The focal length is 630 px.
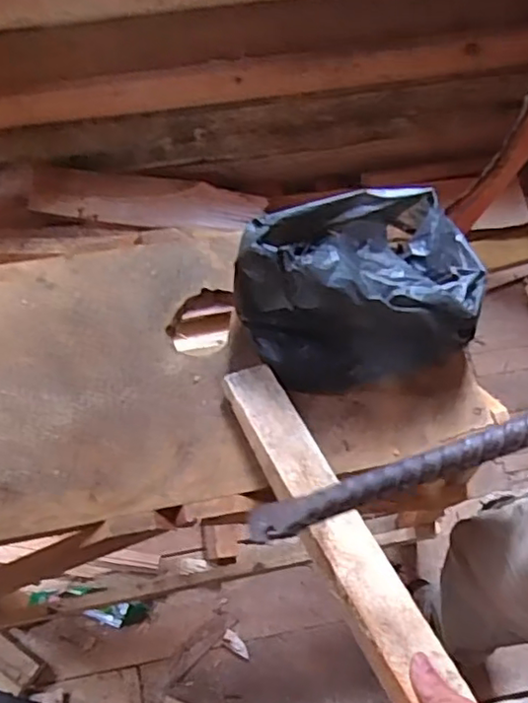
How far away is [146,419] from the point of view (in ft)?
2.025

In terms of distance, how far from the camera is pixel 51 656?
1057mm

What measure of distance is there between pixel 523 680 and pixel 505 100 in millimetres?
1125

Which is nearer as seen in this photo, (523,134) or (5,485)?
(5,485)

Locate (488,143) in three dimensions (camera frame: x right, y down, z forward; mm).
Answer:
(500, -460, 1429)

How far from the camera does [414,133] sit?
138.8 centimetres

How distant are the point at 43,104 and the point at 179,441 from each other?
0.808 m

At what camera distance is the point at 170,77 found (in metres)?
1.149

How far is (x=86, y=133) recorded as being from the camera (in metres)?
1.220

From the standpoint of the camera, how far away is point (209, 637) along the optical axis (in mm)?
1095

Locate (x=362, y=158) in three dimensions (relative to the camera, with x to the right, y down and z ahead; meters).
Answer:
(0.221, -0.428, 1.433)

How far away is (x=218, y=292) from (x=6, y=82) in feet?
2.178

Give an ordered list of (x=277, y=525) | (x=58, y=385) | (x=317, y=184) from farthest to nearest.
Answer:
(x=317, y=184) → (x=58, y=385) → (x=277, y=525)

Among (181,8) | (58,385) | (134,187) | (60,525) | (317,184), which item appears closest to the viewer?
(60,525)

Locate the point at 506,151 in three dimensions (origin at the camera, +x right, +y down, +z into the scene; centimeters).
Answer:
(43.0, -35.1, 113.5)

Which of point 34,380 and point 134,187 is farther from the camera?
point 134,187

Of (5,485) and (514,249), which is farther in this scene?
(514,249)

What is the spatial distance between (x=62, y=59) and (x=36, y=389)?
68.4cm

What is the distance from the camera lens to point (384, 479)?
0.452 meters

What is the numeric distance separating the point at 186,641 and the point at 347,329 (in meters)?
0.754

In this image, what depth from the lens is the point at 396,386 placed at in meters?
0.643

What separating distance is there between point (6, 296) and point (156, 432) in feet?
0.725

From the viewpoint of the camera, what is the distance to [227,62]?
1144 millimetres
